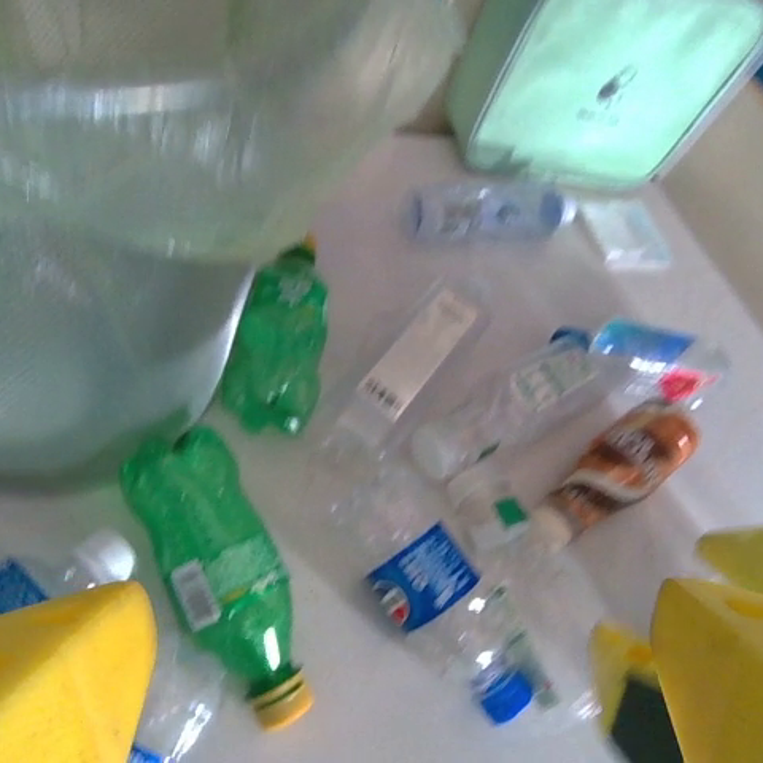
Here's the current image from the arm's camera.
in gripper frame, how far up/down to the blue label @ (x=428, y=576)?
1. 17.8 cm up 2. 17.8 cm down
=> 2
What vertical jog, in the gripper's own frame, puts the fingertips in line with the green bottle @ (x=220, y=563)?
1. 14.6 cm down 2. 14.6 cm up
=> 1
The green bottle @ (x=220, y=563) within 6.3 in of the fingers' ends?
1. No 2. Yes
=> 1
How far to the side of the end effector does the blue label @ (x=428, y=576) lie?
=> 1.7 cm right
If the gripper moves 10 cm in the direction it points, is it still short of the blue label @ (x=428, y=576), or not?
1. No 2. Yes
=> 2
